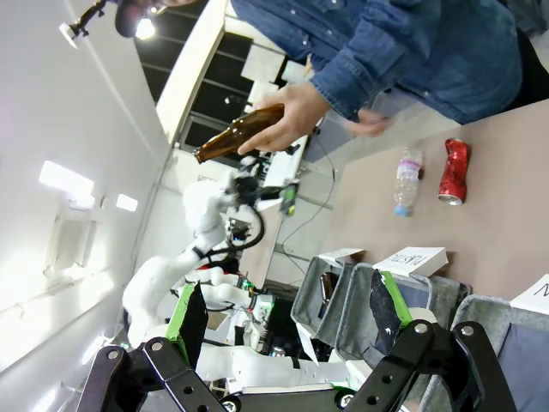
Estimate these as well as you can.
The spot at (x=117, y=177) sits 11.4 ft from the camera.
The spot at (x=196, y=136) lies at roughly 16.6 ft from the camera.
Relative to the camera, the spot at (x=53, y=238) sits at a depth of 7.4 ft.
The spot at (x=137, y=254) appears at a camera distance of 17.4 ft.
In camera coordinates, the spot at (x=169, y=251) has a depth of 17.6 ft.
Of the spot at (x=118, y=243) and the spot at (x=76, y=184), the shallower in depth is the spot at (x=76, y=184).
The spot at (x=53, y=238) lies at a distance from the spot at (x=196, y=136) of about 10.7 ft.
